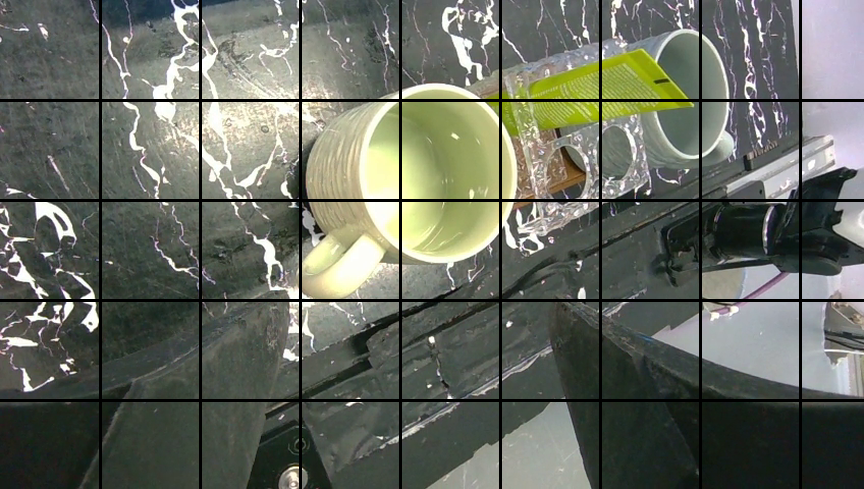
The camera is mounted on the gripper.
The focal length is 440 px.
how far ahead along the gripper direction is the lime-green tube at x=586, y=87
12.1cm.
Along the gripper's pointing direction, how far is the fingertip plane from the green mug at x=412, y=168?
14.8cm.
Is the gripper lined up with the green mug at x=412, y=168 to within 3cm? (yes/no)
No.
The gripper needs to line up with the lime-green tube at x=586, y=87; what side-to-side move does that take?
Right by 8.4cm.
